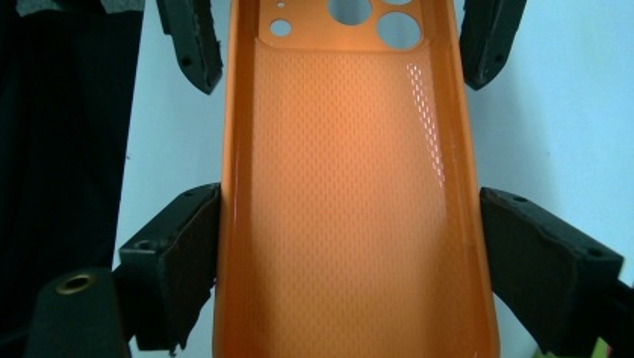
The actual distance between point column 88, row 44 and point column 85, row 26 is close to 24mm.
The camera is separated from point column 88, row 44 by 274mm.
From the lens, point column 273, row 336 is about 91mm away.
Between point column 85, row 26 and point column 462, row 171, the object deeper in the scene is point column 85, row 26.
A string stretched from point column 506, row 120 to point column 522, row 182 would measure 41mm.
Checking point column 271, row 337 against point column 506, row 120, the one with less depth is point column 271, row 337.
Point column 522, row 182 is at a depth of 197mm.
